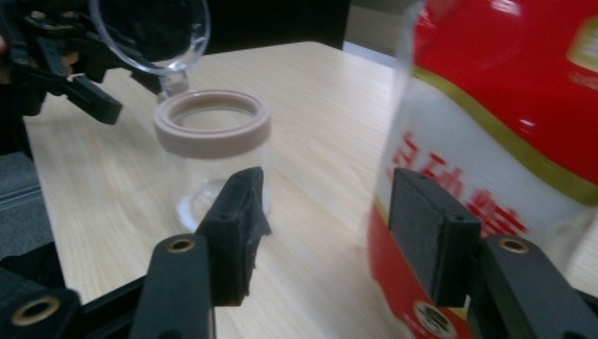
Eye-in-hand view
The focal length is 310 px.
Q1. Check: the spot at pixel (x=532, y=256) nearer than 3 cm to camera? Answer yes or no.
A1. No.

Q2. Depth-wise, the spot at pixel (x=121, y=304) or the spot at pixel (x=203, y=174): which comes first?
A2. The spot at pixel (x=121, y=304).

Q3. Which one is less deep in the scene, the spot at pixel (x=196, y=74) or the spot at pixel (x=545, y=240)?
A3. The spot at pixel (x=545, y=240).

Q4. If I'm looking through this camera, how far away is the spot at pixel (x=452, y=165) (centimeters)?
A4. 13 cm.

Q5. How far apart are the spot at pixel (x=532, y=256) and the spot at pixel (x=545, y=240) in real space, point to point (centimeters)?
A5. 6 cm.

